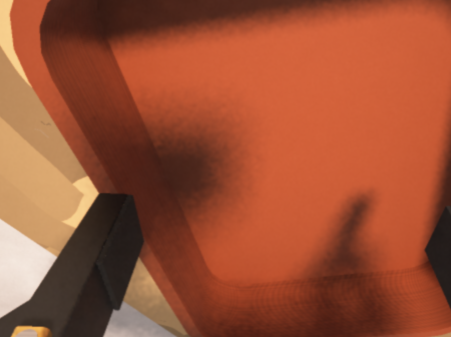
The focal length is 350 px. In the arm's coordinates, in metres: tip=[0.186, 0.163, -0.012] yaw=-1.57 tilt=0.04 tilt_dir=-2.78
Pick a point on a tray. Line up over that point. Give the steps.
Tray: pixel (312, 104)
Spot straight below the gripper: (281, 132)
Offset right in the image ≈ 0.012 m
Offset up in the image ≈ 0.015 m
Image right, in the arm's axes = (cos(yaw), sin(yaw)) = (cos(-1.57), sin(-1.57)) = (0.001, -1.000)
Image up, in the arm's axes = (-sin(yaw), cos(yaw)) = (1.000, 0.001)
Move = offset right × image right + offset up × image up = 0.012 × (0.001, -1.000) + 0.015 × (1.000, 0.001) = (0.015, -0.012) m
Target = tip + move = (0.186, 0.163) + (0.015, -0.012) = (0.201, 0.151) m
Distance to move = √(0.015² + (-0.012)²) = 0.019 m
Already lined up (within 0.02 m)? 0.019 < 0.02, so yes
